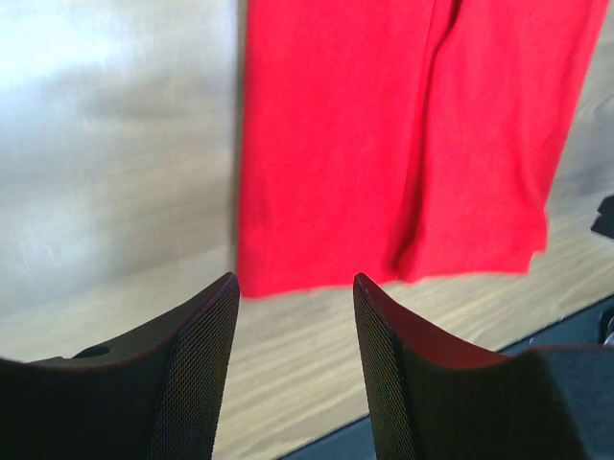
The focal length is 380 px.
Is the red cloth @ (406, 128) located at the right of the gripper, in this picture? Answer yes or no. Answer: yes
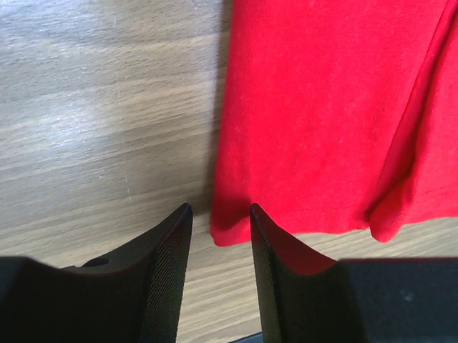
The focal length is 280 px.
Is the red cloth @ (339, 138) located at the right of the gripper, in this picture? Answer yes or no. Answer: yes
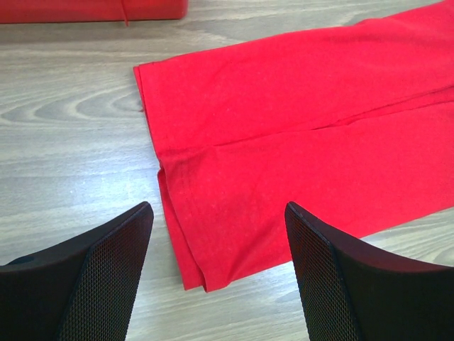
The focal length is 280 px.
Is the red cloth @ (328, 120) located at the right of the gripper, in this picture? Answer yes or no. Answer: yes
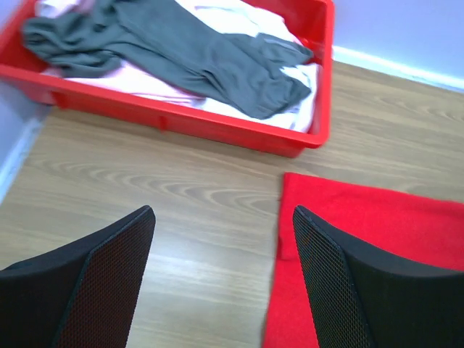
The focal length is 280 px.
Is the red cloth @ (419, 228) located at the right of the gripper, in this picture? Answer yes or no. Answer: yes
